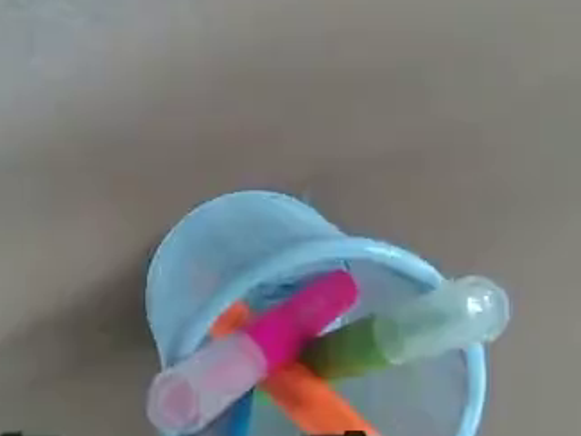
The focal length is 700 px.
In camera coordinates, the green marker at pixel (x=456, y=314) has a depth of 17 centimetres.
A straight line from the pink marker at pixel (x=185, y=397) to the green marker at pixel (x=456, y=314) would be 7 centimetres long.
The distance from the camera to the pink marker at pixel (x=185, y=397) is 15 centimetres.
